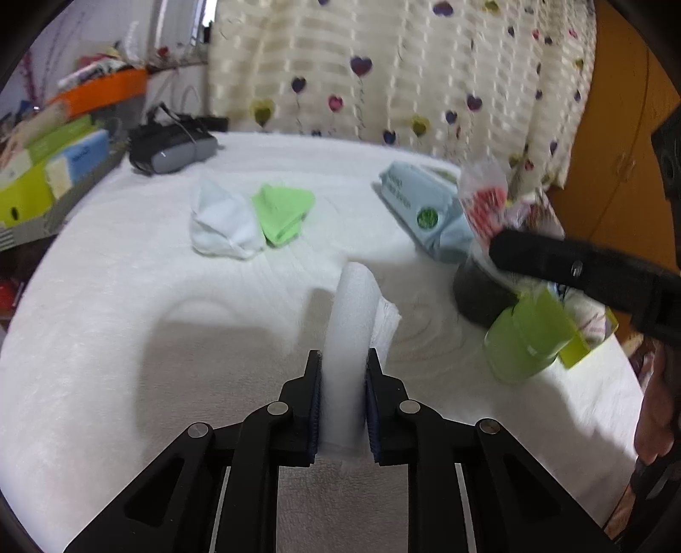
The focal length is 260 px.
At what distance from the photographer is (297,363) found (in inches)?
5.88

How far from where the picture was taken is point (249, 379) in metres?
0.14

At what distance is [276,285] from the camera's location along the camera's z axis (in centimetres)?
18.9

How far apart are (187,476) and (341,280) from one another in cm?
11.0

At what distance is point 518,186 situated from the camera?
0.86m

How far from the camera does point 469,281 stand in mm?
191

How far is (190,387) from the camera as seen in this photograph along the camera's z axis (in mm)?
123

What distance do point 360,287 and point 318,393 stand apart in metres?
0.06

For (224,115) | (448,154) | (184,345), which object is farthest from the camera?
(448,154)

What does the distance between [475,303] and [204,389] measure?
0.656 feet

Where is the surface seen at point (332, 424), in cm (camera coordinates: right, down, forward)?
(-0.3, 5.1, 9.0)

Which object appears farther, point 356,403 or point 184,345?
point 184,345

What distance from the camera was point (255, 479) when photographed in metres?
0.05

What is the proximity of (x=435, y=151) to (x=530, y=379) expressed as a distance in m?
0.79

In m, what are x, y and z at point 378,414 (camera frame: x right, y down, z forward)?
(0.012, 0.040, 0.076)

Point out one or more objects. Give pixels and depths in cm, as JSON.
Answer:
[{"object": "white cloth", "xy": [224, 226], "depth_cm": 16.7}, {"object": "white tablecloth", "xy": [128, 319], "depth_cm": 13.9}]

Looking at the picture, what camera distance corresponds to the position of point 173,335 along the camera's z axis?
14.2cm

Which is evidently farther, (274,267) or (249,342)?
(274,267)
